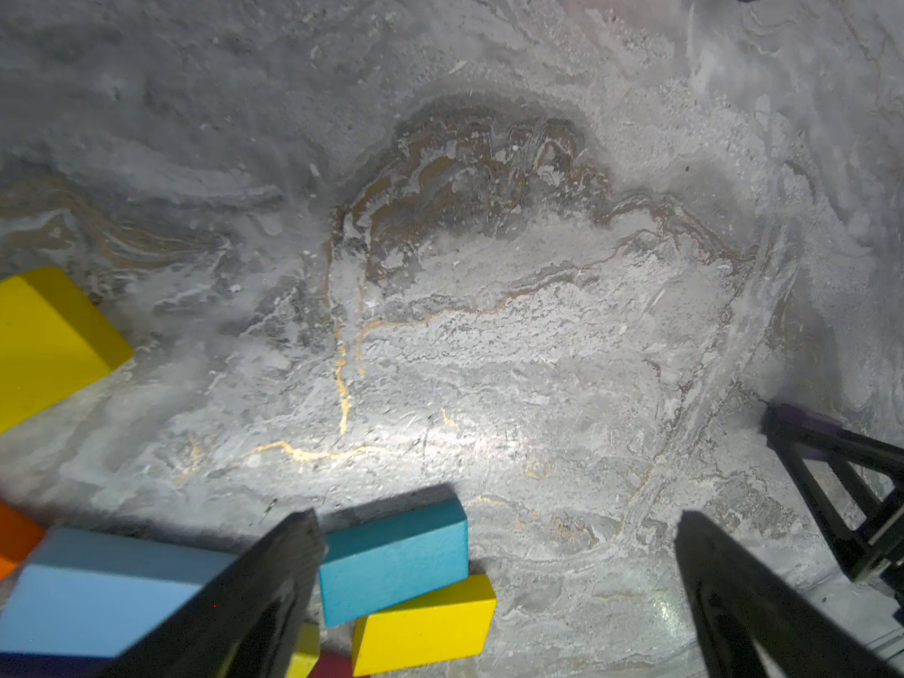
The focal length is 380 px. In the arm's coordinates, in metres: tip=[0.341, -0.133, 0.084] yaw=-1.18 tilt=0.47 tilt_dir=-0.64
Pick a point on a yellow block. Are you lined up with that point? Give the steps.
Yellow block: pixel (432, 629)
Where the gripper would land: (428, 410)
Error right in the picture ≈ -0.005 m
Error up in the picture ≈ -0.094 m
Picture right, in the arm's axes = (cos(yaw), sin(yaw)) = (cos(-1.18), sin(-1.18)) = (0.381, -0.925)
Picture up, in the arm's axes = (-sin(yaw), cos(yaw)) = (0.925, 0.381)
Move = error right × picture right + error up × picture up = -0.005 × (0.381, -0.925) + (-0.094) × (0.925, 0.381) = (-0.089, -0.031) m
Goal = tip + move = (0.341, -0.133) + (-0.089, -0.031) = (0.252, -0.164) m
Distance to move = √((-0.089)² + (-0.031)²) = 0.094 m
Lined up (within 0.02 m)? 0.094 ≥ 0.02, so no
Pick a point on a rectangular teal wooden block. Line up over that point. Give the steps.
Rectangular teal wooden block: pixel (398, 556)
Where the gripper would land: (428, 410)
Error right in the picture ≈ -0.018 m
Error up in the picture ≈ -0.051 m
Picture right, in the arm's axes = (cos(yaw), sin(yaw)) = (cos(-1.18), sin(-1.18)) = (0.381, -0.925)
Picture up, in the arm's axes = (-sin(yaw), cos(yaw)) = (0.925, 0.381)
Move = error right × picture right + error up × picture up = -0.018 × (0.381, -0.925) + (-0.051) × (0.925, 0.381) = (-0.054, -0.003) m
Goal = tip + move = (0.341, -0.133) + (-0.054, -0.003) = (0.287, -0.136) m
Distance to move = √((-0.054)² + (-0.003)²) = 0.054 m
Lined up before moving (within 0.02 m)? 0.054 ≥ 0.02, so no
